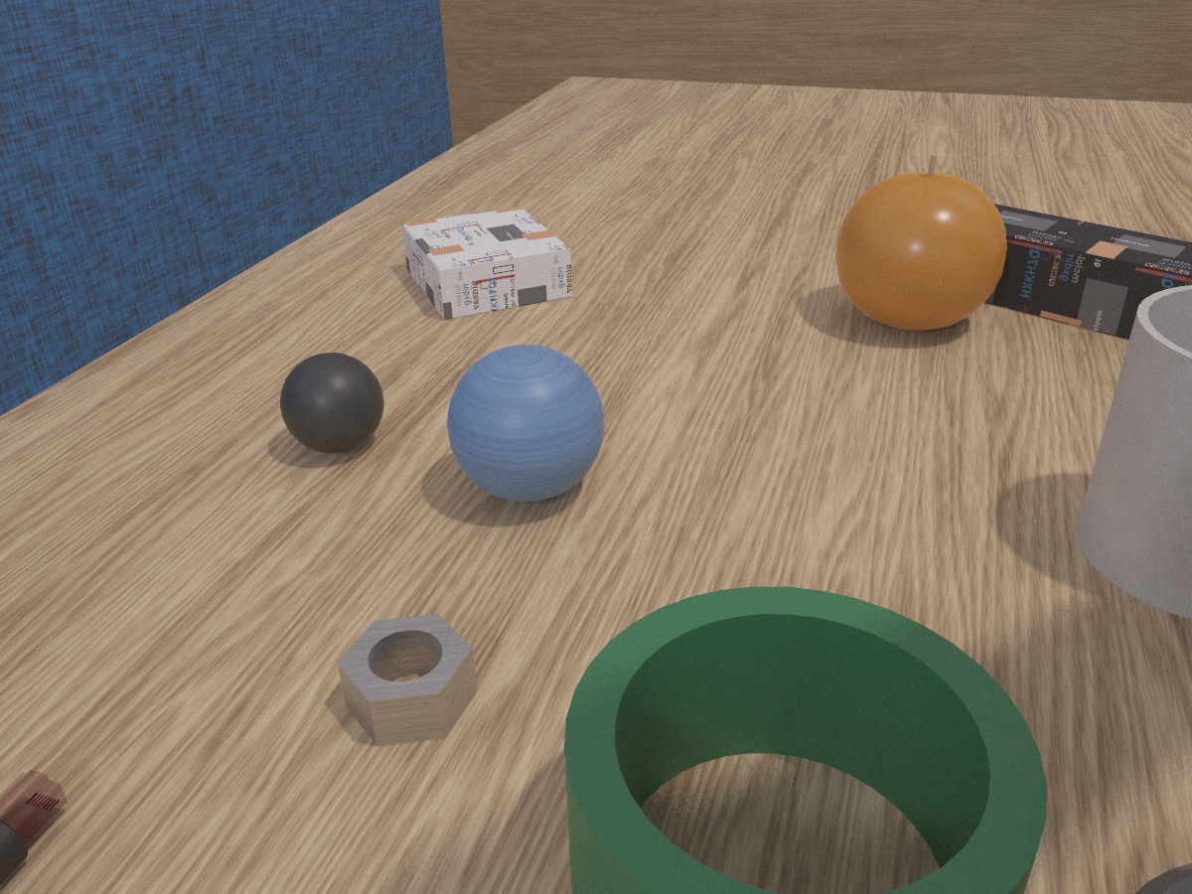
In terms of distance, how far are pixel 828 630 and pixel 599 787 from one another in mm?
73

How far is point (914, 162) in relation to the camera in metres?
0.743

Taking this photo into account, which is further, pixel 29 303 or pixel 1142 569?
pixel 29 303

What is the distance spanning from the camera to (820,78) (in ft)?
7.722

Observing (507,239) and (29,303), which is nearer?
(507,239)

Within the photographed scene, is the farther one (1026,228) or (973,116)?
(973,116)

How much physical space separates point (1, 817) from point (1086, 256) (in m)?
0.476

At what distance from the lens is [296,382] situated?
38.0 cm

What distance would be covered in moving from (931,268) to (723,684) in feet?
0.875

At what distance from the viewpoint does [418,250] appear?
53.2 cm

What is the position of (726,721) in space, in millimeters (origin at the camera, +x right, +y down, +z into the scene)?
(34, 71, 258)

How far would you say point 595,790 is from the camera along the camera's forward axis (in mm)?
197

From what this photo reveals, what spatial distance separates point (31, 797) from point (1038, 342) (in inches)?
17.32

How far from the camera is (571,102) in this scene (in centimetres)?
93.8

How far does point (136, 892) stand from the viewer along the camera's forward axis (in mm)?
234

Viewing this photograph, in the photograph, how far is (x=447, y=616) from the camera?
1.034 ft

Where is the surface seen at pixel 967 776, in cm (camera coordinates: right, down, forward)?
(8.0, 7.1, 21.6)

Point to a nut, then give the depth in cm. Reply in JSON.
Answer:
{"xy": [414, 699], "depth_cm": 26.3}
